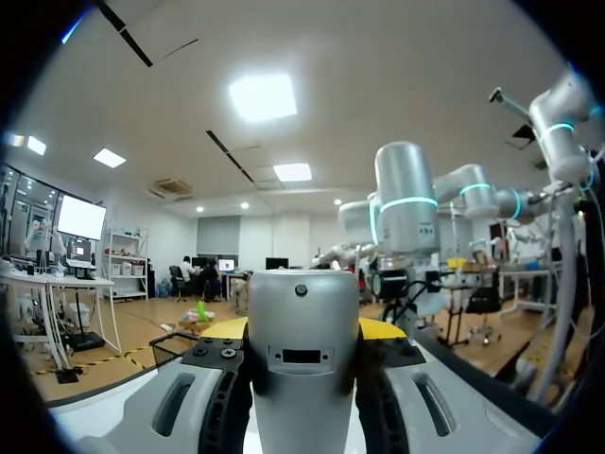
between the spot at pixel <211, 197> and the spot at pixel <295, 103> which is further from camera
Answer in JSON.
Answer: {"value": "spot at pixel <211, 197>"}
Which lies at a shorter distance from the camera: the spot at pixel <164, 161> or the spot at pixel <305, 245>? Answer in JSON.
Answer: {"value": "spot at pixel <164, 161>"}
What is the depth value of the spot at pixel <181, 268>, in m? Answer in JSON.
Answer: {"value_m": 4.46}
Compute the depth of the spot at pixel <232, 238> in camera coordinates. [m] Answer in JSON.
Answer: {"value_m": 5.14}
How far is the spot at pixel <295, 103> to the spot at pixel <416, 117>, in m? Answer in JSON.
Answer: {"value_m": 1.45}
Find the distance between the spot at pixel <416, 117> and the camera. [m] Answer in JSON.
Answer: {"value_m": 1.86}
